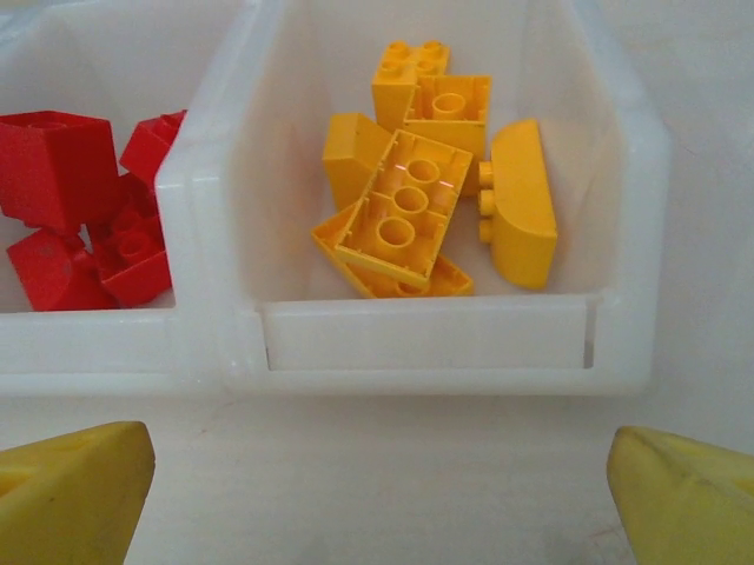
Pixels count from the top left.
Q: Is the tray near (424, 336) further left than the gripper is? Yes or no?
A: no
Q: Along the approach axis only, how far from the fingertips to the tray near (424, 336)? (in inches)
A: Approximately 1.3 inches.
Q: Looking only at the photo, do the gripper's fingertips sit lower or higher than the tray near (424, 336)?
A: Lower.
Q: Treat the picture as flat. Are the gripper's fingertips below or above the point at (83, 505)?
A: Above.
